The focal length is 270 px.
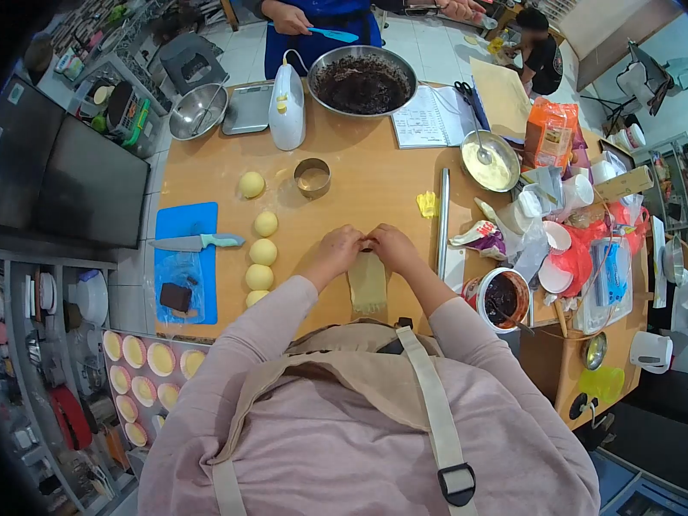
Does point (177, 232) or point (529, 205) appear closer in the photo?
point (529, 205)

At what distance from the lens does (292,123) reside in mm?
543

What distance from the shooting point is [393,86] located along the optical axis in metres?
0.60

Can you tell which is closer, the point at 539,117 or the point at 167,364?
the point at 539,117

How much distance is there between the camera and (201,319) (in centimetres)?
54.6

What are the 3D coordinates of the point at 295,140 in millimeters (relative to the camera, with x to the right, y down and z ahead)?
(-119, -276, 574)

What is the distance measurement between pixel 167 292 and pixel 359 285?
1.519ft

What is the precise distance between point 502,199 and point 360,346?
53.5 cm

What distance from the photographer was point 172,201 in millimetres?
593

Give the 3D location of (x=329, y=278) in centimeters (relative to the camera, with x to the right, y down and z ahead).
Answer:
(-2.7, 3.8, 49.5)

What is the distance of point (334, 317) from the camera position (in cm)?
57.6

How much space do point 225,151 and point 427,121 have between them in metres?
0.54

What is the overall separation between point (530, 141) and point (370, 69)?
1.579 feet

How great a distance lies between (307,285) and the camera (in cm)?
42.4

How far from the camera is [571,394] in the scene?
54.0cm

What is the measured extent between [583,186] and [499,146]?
273mm

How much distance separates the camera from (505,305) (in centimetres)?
49.7

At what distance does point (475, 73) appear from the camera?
573 mm

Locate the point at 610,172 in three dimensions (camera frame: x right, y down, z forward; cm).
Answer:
(83.4, -29.1, 48.0)

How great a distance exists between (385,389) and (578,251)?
1.959ft
